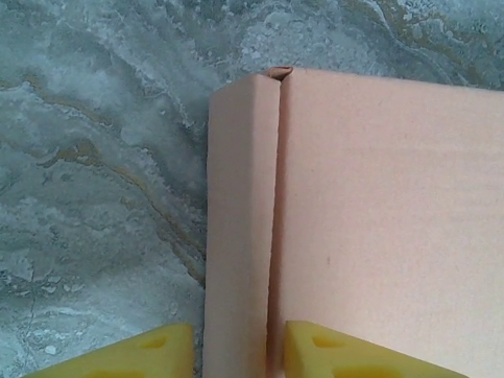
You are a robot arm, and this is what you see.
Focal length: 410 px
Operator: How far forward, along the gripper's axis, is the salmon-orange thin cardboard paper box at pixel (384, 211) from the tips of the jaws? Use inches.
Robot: 0.8
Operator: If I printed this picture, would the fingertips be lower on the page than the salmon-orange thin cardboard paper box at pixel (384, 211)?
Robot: yes
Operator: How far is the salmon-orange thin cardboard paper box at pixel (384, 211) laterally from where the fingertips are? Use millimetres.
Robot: 36 to the right
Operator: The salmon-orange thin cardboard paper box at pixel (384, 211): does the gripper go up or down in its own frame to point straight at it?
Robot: up
